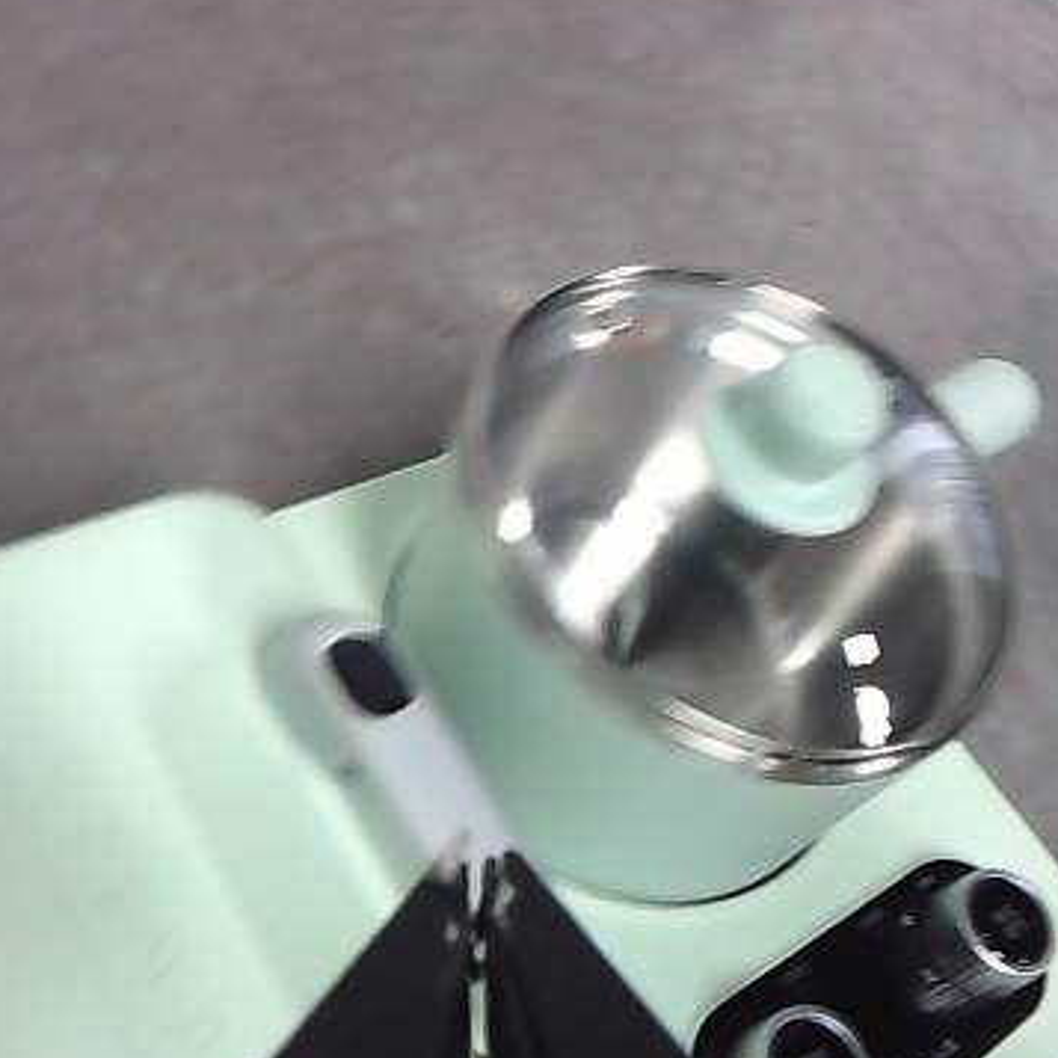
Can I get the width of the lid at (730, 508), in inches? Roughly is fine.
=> about 6 in
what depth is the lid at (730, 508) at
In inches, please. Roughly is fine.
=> about 13 in
